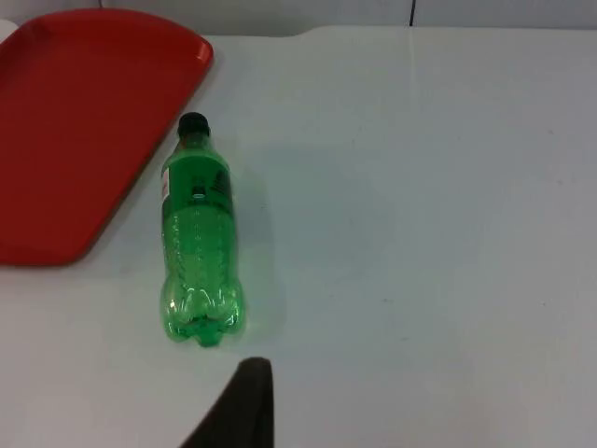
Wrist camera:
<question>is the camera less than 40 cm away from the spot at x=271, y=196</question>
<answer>no</answer>
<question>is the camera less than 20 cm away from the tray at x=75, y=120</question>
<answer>no</answer>
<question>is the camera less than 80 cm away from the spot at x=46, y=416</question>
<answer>yes</answer>
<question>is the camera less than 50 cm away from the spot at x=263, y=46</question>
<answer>no</answer>
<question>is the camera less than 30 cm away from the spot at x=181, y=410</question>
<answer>no</answer>
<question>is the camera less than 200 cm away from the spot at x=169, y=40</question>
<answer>yes</answer>
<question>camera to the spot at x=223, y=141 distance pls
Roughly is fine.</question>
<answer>Its depth is about 59 cm.</answer>
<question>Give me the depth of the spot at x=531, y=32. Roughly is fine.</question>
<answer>Roughly 71 cm from the viewpoint.</answer>
